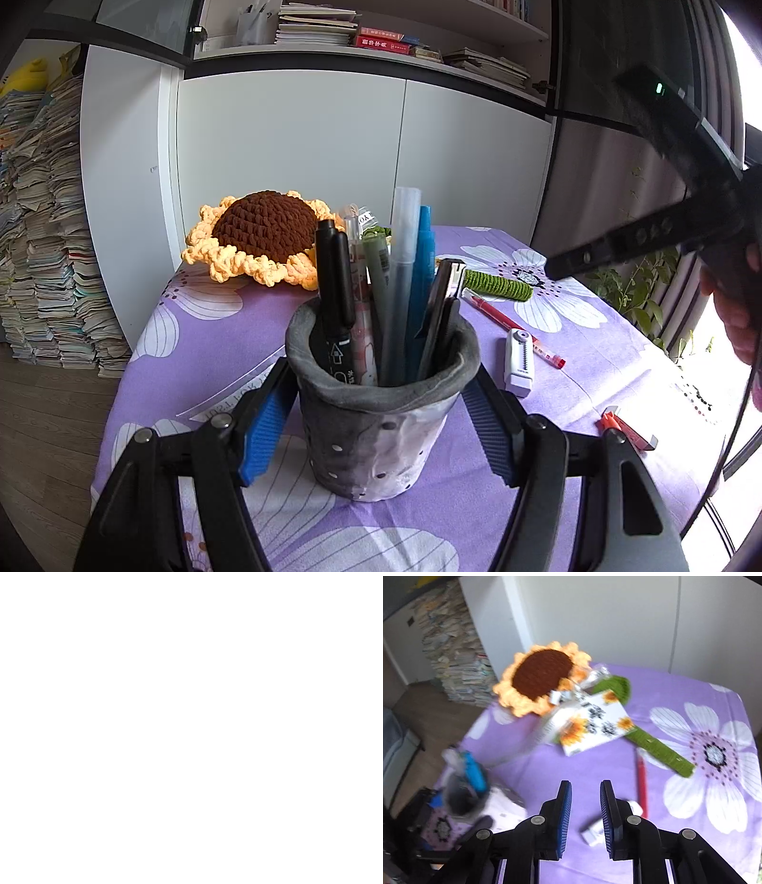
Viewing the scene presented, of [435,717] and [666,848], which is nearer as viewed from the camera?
[666,848]

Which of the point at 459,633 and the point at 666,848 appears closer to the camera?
the point at 666,848

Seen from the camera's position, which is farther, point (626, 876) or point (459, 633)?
point (459, 633)

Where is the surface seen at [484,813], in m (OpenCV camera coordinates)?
(-0.086, 0.077, 0.145)

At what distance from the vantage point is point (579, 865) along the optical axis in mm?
175

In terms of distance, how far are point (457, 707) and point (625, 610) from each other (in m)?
1.50

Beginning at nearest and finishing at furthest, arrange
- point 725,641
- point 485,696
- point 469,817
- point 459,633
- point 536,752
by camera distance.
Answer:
point 469,817, point 536,752, point 725,641, point 459,633, point 485,696

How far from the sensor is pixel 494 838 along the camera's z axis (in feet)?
0.22

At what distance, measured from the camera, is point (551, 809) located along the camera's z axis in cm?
9.6

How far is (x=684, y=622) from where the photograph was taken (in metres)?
0.41

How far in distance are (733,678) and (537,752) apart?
26.97 inches

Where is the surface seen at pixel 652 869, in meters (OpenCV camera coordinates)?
(0.025, 0.046, 0.042)

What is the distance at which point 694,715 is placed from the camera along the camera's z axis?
285mm

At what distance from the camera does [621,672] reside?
39.6 centimetres

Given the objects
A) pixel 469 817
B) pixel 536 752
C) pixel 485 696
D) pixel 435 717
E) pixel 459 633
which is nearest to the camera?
pixel 469 817

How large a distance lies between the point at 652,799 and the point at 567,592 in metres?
0.61

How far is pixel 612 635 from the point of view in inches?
21.56

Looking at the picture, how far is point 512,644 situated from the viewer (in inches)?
25.44

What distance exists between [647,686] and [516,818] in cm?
33.6

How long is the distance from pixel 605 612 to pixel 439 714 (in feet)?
5.40

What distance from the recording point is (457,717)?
1285mm

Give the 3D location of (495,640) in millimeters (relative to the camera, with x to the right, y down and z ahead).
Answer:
(-326, -374, 649)

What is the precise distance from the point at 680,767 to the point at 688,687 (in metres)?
0.21
